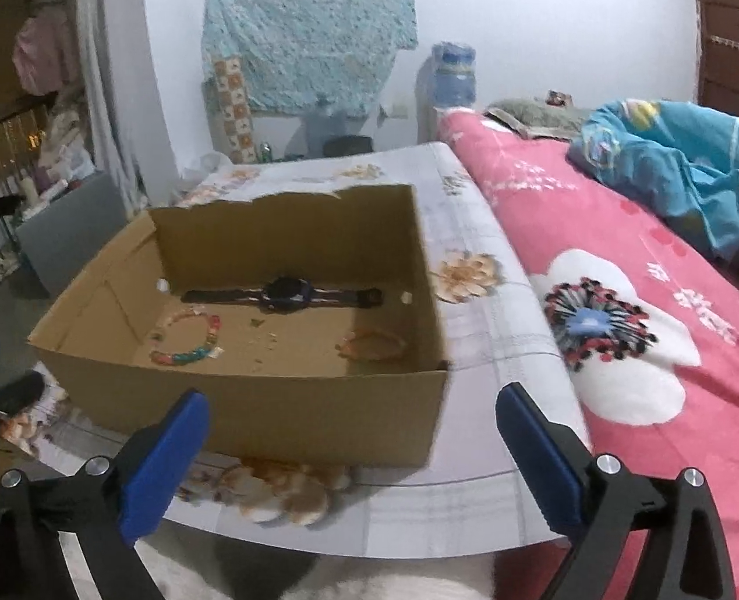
1. How far is the surface at (329, 103) from me, looking through this camera (m)? Tell me briefly.
Roughly 1.97 m.
2. How much distance separates the camera from the surface at (171, 262) (m)? Tell me briefly.
0.38 m or so.
3. What's the depth of the surface at (270, 175) in this frame (m)? Tell me briefly.
About 0.72 m.
4. From this vantage point, how far off is the surface at (215, 41) (m)? Tell me briefly.
Its depth is about 1.67 m.
5. Does the surface at (514, 16) appear closer to the camera than the surface at (245, 429) in this picture?
No.
6. Depth estimate for the surface at (426, 27), please. (Unit: m) Tell me briefly.
1.64 m or so.
